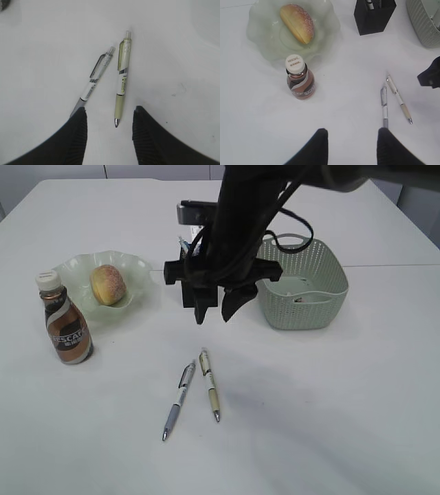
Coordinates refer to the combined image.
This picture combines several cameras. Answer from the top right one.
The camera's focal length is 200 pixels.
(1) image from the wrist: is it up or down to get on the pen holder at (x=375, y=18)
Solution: up
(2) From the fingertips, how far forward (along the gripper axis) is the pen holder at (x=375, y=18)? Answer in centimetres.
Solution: 42.2
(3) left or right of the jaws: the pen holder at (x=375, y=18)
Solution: right
